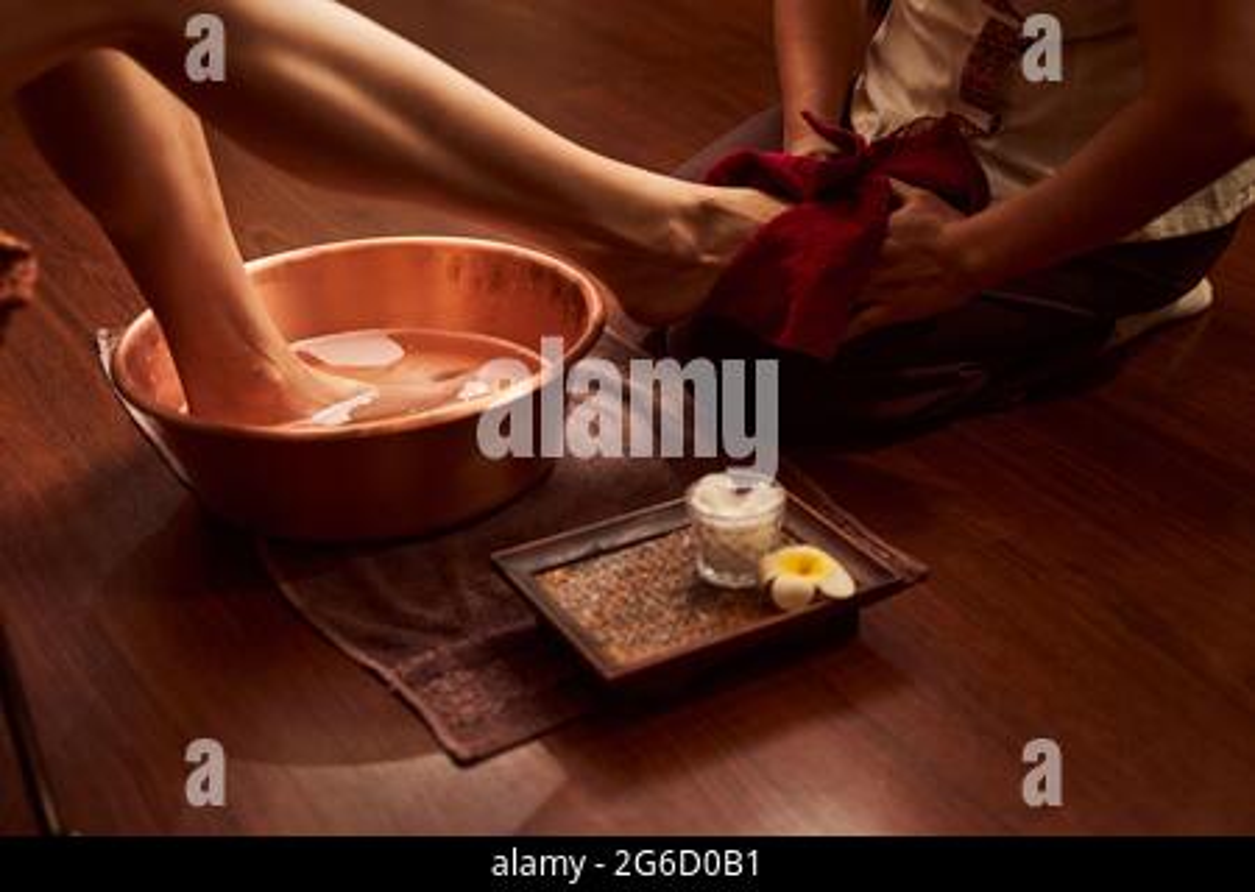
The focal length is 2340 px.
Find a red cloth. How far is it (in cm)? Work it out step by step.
Position in the image: (832, 227)
Edge pixels: (729, 319), (957, 121)
Apparent span = sqrt((957 - 729)^2 + (319 - 121)^2) = 302 px
Actual span ≈ 22.6 cm
Distance from the camera = focal length * actual span / apparent span = 2340 * 22.6 / 302 = 175.1 cm
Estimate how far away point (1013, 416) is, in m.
1.87
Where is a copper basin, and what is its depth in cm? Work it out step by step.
Position in the image: (380, 450)
Edge pixels: (179, 472), (598, 288)
Apparent span = sqrt((598 - 179)^2 + (472 - 288)^2) = 458 px
Actual span ≈ 33.2 cm
Distance from the camera = focal length * actual span / apparent span = 2340 * 33.2 / 458 = 169.6 cm
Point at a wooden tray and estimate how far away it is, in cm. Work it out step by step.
Position in the image: (667, 595)
Edge pixels: (528, 595), (913, 578)
Apparent span = sqrt((913 - 528)^2 + (595 - 578)^2) = 385 px
Actual span ≈ 26.4 cm
Distance from the camera = focal length * actual span / apparent span = 2340 * 26.4 / 385 = 160.5 cm
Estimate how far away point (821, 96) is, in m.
1.95
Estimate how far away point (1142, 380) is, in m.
1.92
